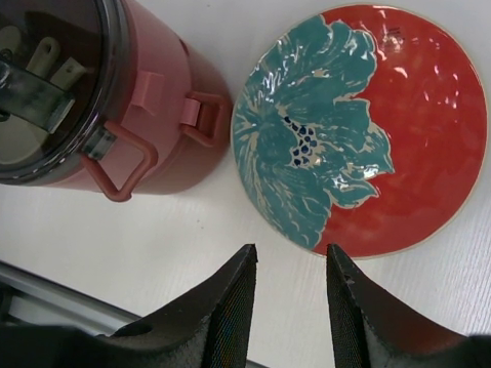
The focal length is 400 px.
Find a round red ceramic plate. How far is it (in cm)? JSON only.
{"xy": [361, 116], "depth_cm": 34.8}
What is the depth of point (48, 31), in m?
0.25
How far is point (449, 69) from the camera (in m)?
0.32
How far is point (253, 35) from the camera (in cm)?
38.9
